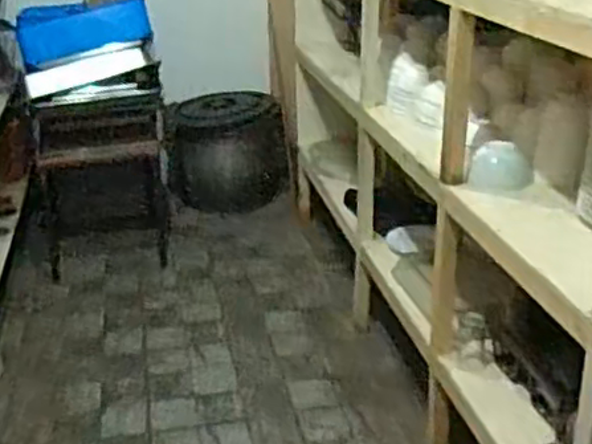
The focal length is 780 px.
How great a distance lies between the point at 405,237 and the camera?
8.452 feet

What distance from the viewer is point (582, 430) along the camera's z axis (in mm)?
1338

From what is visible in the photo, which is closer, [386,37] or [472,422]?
[472,422]

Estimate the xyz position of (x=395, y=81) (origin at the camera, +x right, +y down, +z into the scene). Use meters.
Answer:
(0.307, -0.436, 2.417)

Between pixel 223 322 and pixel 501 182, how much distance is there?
1.465 meters

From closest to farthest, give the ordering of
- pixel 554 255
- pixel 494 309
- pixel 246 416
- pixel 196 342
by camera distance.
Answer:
1. pixel 554 255
2. pixel 494 309
3. pixel 246 416
4. pixel 196 342

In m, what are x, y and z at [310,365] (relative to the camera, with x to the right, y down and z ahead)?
(0.047, 0.476, 2.631)

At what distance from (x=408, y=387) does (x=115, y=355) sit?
3.421 ft

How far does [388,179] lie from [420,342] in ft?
1.972

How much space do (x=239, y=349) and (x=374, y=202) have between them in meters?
0.707

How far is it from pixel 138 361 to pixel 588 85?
171.9 centimetres

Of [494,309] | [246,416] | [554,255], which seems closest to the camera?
[554,255]

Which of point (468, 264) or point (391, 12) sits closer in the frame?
point (468, 264)

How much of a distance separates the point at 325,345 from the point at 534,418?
97.8 centimetres

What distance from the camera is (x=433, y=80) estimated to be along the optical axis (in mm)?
2240

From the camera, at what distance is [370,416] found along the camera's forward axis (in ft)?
7.636

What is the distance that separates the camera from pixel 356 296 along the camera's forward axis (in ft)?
9.090

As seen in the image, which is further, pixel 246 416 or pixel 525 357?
pixel 246 416

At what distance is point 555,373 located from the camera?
5.728 ft

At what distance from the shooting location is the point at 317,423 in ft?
7.556

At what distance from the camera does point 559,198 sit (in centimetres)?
177.0

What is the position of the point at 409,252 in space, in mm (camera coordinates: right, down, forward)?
(354, 94, 2453)

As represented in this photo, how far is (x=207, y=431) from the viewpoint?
2.340 m
